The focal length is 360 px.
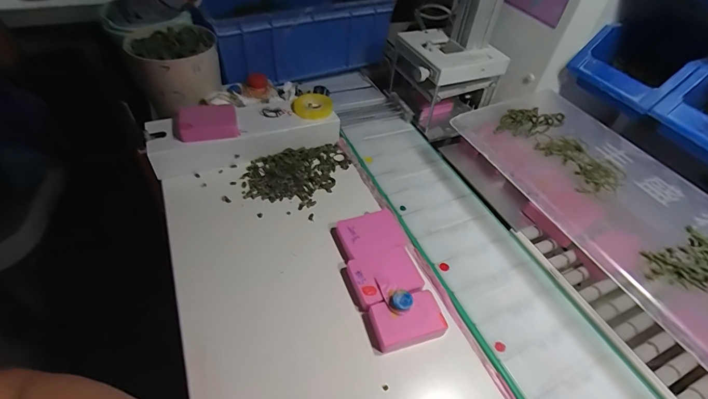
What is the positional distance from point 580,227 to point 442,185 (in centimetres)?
18.2

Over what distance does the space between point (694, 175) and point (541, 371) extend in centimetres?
47.8

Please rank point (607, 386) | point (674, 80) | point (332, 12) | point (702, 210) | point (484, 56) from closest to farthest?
point (607, 386)
point (702, 210)
point (674, 80)
point (484, 56)
point (332, 12)

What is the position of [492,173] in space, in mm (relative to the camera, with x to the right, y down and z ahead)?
(210, -39, 544)

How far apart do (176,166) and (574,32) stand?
1.839 feet

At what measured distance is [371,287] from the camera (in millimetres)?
369

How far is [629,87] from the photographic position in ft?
1.45

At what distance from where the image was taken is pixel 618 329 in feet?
1.24

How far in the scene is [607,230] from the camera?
1.130 feet

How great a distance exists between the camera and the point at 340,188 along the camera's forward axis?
48.3 centimetres

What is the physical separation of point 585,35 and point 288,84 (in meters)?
0.42

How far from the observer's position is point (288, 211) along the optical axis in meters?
0.45

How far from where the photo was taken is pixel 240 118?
51.3 centimetres

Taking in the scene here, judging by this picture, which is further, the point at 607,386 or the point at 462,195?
the point at 462,195

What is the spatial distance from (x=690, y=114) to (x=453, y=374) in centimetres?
47.2

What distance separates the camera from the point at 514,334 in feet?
1.17

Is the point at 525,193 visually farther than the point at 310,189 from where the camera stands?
No

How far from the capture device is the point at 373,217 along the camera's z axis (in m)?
0.44

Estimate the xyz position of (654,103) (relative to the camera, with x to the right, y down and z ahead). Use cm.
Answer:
(34.9, -11.2, 41.8)

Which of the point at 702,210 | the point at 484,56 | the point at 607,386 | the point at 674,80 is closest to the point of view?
the point at 607,386

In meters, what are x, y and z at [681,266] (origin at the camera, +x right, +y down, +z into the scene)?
(0.272, 0.056, 0.298)

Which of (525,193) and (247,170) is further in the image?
(247,170)

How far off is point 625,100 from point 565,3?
0.15 metres
